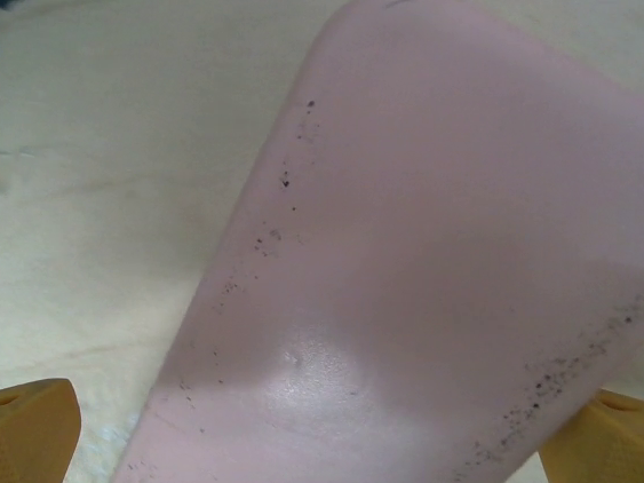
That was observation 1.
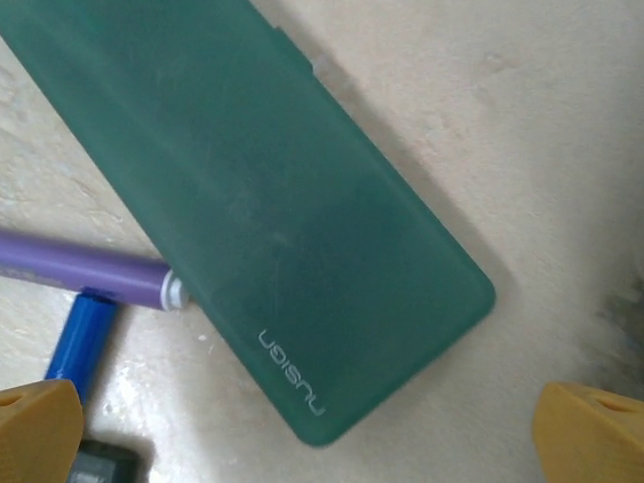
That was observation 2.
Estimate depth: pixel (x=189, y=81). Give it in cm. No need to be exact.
14
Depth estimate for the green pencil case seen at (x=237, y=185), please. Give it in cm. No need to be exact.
13
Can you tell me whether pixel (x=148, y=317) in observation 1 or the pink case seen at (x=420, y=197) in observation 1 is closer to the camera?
pink case seen at (x=420, y=197) in observation 1
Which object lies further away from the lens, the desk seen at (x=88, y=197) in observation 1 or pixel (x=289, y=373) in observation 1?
desk seen at (x=88, y=197) in observation 1
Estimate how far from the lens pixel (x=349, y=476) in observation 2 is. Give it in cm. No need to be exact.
14
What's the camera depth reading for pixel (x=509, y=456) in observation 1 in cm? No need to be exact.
8
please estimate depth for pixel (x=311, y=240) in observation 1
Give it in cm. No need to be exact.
8
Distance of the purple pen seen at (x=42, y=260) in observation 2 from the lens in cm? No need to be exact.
14
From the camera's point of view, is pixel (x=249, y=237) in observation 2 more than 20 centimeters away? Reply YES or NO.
NO
